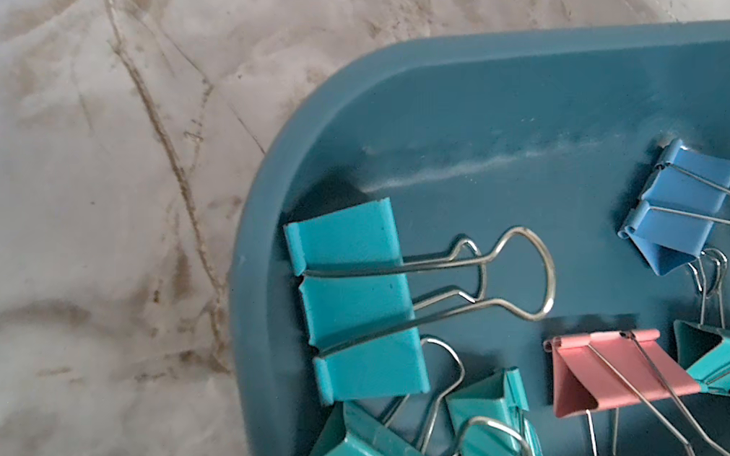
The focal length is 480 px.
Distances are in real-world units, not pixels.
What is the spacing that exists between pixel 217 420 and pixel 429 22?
145 millimetres

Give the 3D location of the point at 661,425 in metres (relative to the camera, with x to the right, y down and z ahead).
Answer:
(0.116, 0.073, 0.197)

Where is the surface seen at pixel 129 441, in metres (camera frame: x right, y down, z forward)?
(-0.062, 0.053, 0.124)

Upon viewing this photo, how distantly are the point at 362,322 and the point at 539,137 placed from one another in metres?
0.089

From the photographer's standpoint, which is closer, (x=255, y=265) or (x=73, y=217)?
(x=255, y=265)

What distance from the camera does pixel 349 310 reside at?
12.8 centimetres

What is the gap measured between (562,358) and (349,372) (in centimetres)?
8.4

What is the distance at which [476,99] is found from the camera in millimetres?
123

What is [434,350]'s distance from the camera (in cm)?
15.8

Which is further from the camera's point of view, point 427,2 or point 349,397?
point 427,2

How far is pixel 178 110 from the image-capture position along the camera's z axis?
14.0 centimetres

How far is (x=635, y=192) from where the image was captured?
0.201 metres

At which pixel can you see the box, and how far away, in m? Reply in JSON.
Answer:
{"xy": [702, 91], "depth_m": 0.170}

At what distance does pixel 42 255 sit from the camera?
0.396ft

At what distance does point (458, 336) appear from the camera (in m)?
0.162

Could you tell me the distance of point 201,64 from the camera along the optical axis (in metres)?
0.144

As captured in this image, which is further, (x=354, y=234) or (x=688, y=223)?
(x=688, y=223)
